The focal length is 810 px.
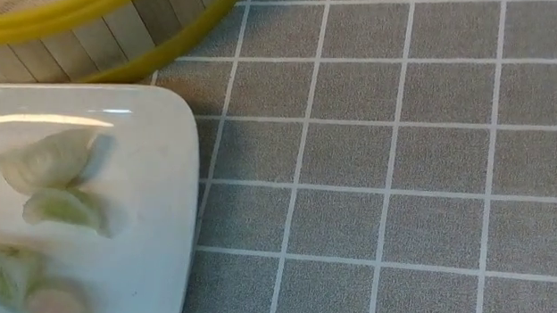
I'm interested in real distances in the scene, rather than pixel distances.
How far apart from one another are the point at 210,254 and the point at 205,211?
25 millimetres

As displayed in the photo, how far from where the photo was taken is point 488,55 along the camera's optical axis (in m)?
0.432

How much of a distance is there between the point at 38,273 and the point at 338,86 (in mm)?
188

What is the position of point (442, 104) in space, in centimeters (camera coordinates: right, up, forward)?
(8.4, 2.6, 42.4)

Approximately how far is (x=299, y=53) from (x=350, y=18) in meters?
0.034

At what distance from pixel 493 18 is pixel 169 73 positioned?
180 millimetres

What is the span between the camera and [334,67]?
0.450 m

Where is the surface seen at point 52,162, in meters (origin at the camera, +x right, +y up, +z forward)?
(-0.121, -0.003, 0.429)

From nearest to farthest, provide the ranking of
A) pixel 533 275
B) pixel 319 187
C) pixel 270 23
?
pixel 533 275
pixel 319 187
pixel 270 23

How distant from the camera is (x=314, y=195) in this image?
0.414 m

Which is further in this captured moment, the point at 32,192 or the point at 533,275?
the point at 32,192

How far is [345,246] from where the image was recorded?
39.7 cm

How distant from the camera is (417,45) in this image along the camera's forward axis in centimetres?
44.5

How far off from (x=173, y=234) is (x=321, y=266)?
7.6cm

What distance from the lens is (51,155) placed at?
1.413 feet

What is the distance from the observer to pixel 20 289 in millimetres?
396

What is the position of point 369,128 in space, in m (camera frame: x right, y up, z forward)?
(0.047, 0.014, 0.426)

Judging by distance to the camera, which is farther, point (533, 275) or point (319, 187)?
point (319, 187)

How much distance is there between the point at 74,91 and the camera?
45.0 centimetres

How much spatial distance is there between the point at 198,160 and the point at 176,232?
51 mm

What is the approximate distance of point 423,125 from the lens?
1.380 ft

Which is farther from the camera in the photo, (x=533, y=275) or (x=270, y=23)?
(x=270, y=23)

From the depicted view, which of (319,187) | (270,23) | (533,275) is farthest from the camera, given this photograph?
(270,23)
